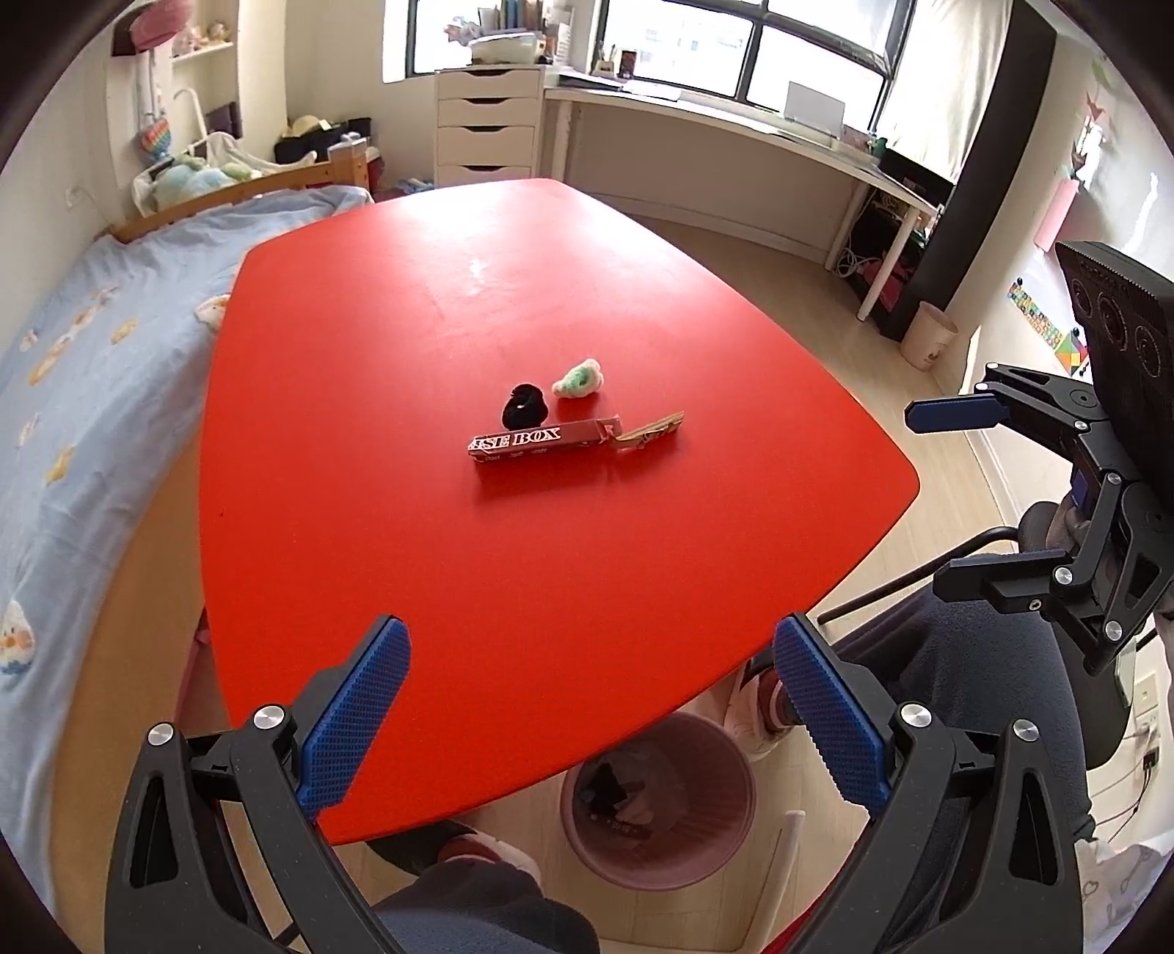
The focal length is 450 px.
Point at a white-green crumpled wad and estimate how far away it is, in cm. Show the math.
Position in the image: (580, 379)
Edges: (557, 396), (601, 369)
Apparent size = √((601 − 557)² + (396 − 369)²) = 52 px
Real size ≈ 3.5 cm
Depth = focal length × real size ÷ apparent size = 450 × 3.5 ÷ 52 = 30.3 cm
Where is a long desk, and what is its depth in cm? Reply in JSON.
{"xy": [730, 120], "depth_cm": 97.3}
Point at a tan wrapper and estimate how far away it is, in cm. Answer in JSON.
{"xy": [654, 431], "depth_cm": 28.2}
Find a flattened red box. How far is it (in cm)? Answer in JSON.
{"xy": [544, 442], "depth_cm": 26.3}
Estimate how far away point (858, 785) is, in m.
0.060
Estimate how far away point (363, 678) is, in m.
0.083
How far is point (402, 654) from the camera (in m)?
0.104
